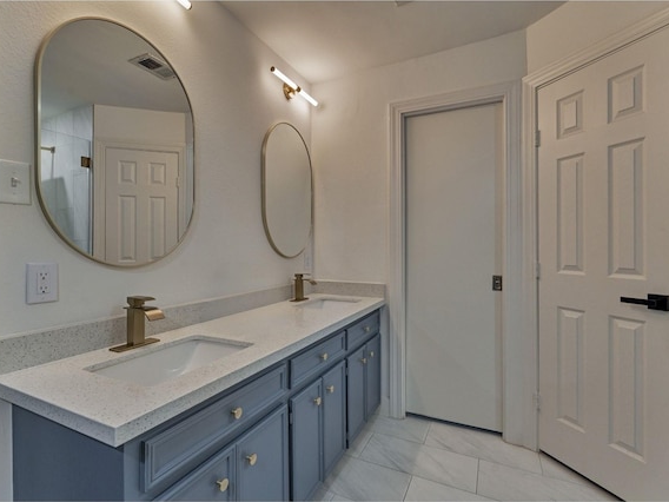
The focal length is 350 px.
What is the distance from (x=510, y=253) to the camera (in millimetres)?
2155

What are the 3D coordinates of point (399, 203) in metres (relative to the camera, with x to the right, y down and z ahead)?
(0.45, -0.33, 2.43)

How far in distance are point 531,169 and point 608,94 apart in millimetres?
474

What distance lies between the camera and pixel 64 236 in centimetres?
113

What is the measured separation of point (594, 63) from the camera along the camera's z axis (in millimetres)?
1770

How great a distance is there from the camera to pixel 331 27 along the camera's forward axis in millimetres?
2032

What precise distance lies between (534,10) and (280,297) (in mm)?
2205

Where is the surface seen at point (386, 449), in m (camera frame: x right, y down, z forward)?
(0.31, 1.18, 2.08)

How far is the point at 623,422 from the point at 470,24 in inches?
88.1

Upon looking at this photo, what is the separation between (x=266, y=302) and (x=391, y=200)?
1098 millimetres

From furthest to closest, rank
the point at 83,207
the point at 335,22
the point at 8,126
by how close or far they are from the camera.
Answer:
1. the point at 335,22
2. the point at 83,207
3. the point at 8,126

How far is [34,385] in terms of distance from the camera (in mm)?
894

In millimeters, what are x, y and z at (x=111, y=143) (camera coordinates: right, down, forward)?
(-847, -408, 1290)

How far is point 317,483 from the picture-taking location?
1.56 meters

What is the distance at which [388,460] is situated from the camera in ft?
6.46

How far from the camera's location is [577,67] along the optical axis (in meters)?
1.84

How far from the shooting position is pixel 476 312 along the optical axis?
7.59ft

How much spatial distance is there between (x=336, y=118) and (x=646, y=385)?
93.3 inches

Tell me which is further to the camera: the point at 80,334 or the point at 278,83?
the point at 278,83

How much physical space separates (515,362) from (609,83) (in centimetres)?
157

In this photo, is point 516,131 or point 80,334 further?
point 516,131

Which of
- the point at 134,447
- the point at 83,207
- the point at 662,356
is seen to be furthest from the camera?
the point at 662,356

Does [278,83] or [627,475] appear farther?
[278,83]
